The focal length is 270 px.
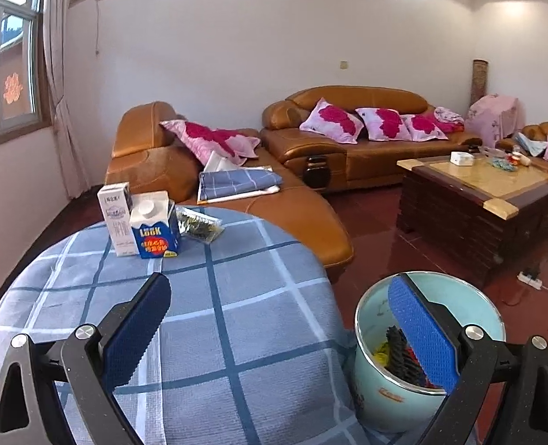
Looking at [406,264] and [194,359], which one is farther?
[406,264]

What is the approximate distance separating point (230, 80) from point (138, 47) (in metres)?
0.998

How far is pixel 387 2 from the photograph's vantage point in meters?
2.315

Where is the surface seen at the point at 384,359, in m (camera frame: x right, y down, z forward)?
(0.171, 0.221, 0.367)

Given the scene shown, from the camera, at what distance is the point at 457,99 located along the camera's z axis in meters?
3.181

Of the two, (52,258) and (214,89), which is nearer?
(52,258)

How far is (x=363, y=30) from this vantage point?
243.7cm

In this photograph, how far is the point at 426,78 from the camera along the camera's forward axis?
289.1 centimetres

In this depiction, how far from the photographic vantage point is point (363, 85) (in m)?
2.736

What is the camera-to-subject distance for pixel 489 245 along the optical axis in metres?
0.959

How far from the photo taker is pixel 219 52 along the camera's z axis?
7.260 feet

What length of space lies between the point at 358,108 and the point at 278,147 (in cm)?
106.9

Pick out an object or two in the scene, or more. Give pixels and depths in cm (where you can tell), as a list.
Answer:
- clear snack wrapper (198, 224)
- white carton (116, 219): 42.6 cm
- blue carton (154, 226): 43.2 cm
- blue checked cloth (208, 334): 30.8 cm
- brown leather sofa (293, 217): 104.3 cm

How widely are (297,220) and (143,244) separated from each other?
0.673 m

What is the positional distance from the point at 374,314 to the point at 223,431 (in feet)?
0.961

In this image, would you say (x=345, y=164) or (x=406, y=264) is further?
(x=345, y=164)

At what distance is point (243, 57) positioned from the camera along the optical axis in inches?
90.35

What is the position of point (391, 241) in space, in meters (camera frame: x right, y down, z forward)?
(0.705, 0.123, 1.534)
